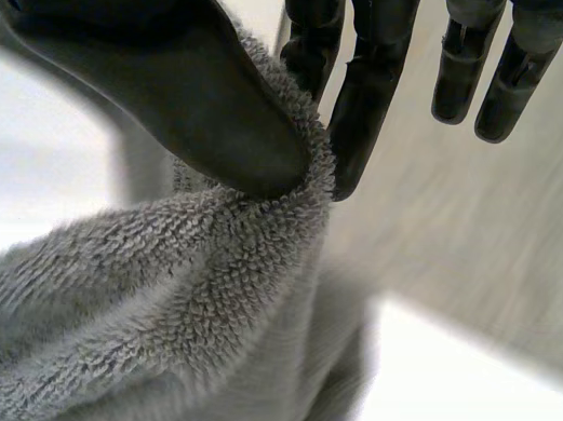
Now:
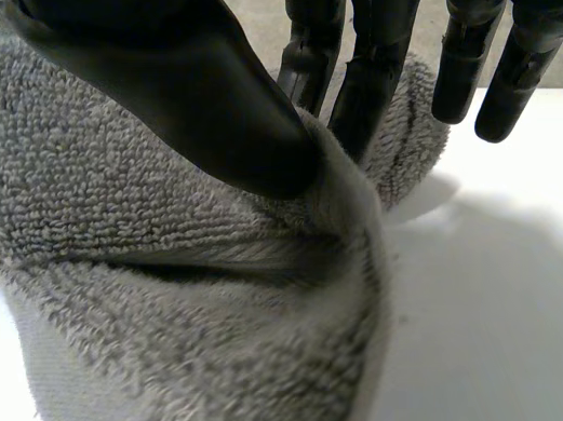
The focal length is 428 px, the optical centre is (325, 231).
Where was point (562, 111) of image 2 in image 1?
out of view
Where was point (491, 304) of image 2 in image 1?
out of view
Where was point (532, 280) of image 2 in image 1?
out of view
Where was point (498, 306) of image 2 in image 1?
out of view
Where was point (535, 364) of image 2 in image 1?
out of view
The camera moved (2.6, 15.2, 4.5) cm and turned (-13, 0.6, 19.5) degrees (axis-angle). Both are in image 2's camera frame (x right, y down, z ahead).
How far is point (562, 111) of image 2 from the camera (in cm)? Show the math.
Same point in image 1: out of view, so can't triangulate
Estimated depth ≈ 47.4 cm
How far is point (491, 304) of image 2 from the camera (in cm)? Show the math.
Same point in image 1: out of view, so can't triangulate
Estimated depth ≈ 27.7 cm
